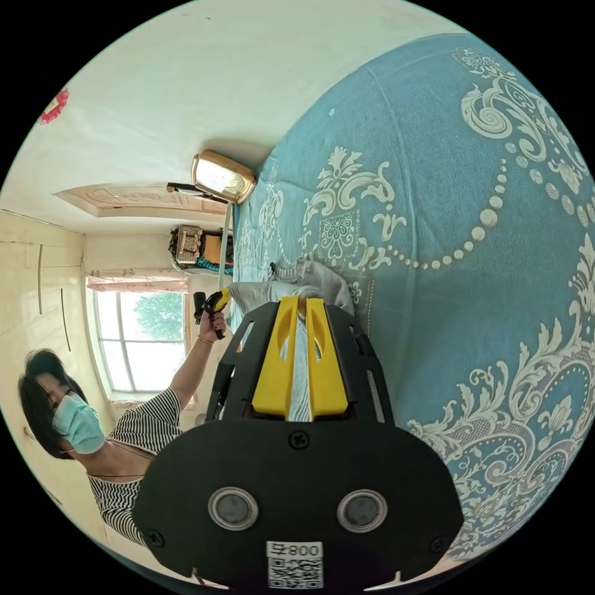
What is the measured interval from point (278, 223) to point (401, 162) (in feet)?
1.388

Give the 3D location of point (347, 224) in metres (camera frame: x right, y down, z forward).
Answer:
(0.087, -0.129, 0.293)

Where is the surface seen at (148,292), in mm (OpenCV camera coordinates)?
(-2710, -108, 2573)

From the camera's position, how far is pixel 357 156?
9.99 inches

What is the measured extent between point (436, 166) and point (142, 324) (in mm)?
4109

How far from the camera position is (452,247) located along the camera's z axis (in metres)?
0.143

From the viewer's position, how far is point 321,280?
32.9 cm

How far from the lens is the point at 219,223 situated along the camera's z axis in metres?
2.026

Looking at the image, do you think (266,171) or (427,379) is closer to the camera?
(427,379)

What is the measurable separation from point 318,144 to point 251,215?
579 mm

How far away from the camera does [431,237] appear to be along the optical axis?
6.51 inches

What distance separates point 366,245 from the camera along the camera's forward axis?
0.837 ft

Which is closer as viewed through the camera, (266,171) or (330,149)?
(330,149)

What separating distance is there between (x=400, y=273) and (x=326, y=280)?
0.448ft

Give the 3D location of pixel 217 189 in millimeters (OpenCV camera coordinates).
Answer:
(-509, -681, 945)

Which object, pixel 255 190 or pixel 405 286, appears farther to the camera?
pixel 255 190

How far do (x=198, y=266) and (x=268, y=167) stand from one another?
7.118 ft

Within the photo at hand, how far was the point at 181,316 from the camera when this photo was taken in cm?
299.6

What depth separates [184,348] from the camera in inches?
123.36

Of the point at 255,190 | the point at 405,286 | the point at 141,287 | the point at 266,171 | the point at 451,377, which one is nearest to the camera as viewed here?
the point at 451,377

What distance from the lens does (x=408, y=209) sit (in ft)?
0.619

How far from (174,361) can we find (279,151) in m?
4.082

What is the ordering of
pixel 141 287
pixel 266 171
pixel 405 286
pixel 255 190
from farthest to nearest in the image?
1. pixel 141 287
2. pixel 255 190
3. pixel 266 171
4. pixel 405 286
